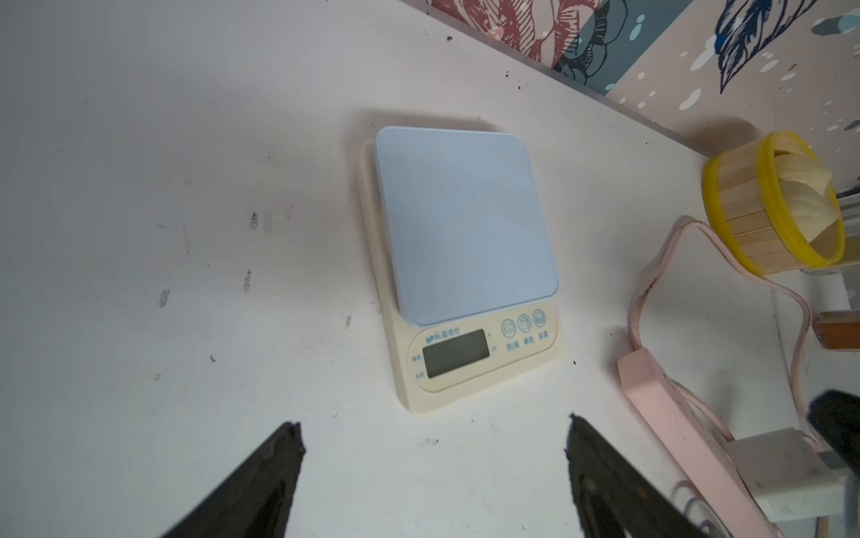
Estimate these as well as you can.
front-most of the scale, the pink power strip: the scale
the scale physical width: 0.132 m
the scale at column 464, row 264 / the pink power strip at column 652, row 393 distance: 0.182 m
